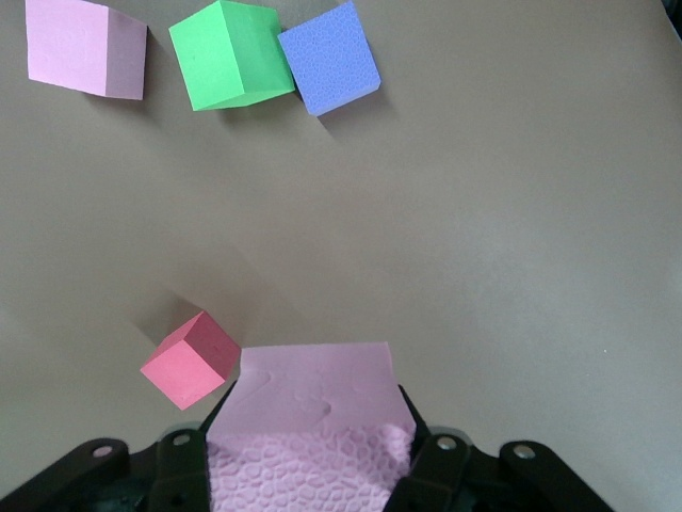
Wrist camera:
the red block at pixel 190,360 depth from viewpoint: 0.389 m
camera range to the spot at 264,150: 0.386 m
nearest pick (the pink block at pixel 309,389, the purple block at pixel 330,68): the pink block
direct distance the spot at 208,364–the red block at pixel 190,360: 0.017 m
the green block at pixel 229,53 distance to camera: 0.290 m
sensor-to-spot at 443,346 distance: 0.446 m
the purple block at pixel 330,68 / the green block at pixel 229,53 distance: 0.073 m
